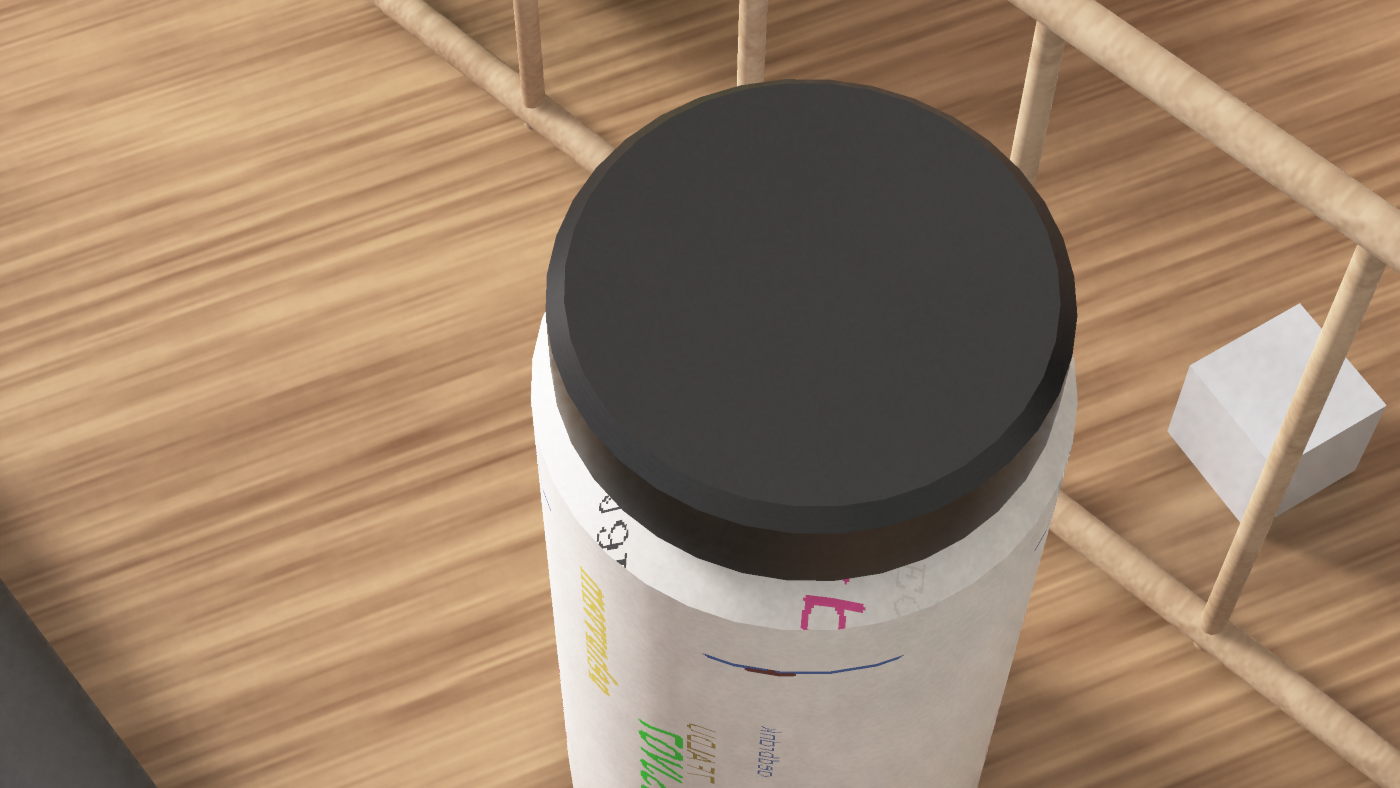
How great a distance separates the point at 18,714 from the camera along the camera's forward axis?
36.0 centimetres

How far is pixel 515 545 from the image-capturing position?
0.401 meters

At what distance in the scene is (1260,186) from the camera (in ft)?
1.424

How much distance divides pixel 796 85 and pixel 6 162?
0.652 feet

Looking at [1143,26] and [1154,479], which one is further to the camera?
[1143,26]

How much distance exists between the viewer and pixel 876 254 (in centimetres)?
27.1

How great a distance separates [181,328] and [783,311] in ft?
0.583

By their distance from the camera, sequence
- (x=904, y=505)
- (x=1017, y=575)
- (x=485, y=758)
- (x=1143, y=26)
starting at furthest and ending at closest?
(x=1143, y=26), (x=485, y=758), (x=1017, y=575), (x=904, y=505)

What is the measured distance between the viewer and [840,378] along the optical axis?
264 mm

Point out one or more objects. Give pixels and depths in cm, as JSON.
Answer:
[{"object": "jar", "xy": [798, 441], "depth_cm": 26.0}]

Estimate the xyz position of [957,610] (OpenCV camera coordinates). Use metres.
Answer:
(0.028, 0.023, 0.279)

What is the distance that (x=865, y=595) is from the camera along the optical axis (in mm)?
271

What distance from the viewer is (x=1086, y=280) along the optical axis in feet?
1.394

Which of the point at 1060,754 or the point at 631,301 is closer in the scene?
the point at 631,301

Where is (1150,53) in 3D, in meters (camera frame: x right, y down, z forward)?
(0.052, -0.039, 0.302)

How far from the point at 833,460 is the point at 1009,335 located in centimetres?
2.3

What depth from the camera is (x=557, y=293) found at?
269mm

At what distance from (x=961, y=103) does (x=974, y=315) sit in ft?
0.591
